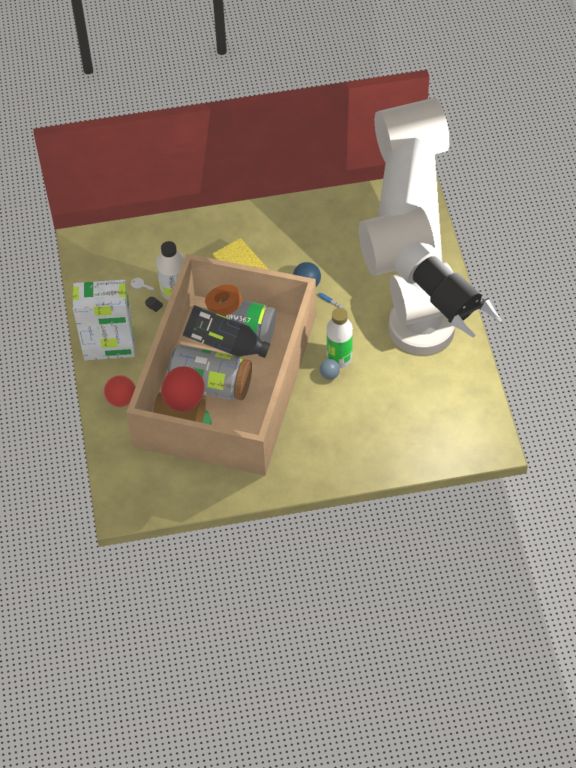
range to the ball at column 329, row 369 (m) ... 3.13
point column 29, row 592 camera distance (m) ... 3.68
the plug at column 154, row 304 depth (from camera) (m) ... 3.25
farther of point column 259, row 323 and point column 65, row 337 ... point column 65, row 337
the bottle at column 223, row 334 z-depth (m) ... 3.06
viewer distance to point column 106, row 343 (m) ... 3.15
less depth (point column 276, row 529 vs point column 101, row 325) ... point column 101, row 325
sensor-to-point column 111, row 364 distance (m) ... 3.19
